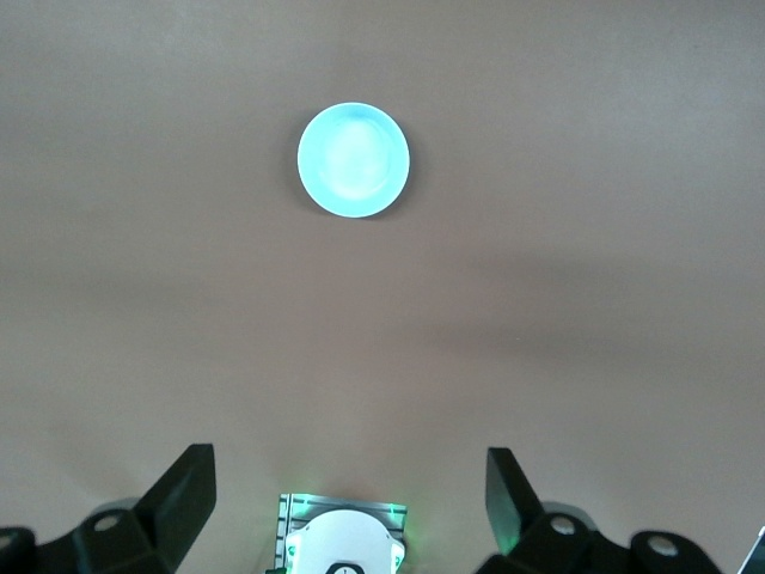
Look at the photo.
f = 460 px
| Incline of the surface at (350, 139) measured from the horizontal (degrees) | 4 degrees |
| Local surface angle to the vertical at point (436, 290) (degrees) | 90 degrees |
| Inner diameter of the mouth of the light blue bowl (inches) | 4 inches |
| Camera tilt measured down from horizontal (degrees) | 71 degrees |
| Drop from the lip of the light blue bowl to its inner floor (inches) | 1 inch |
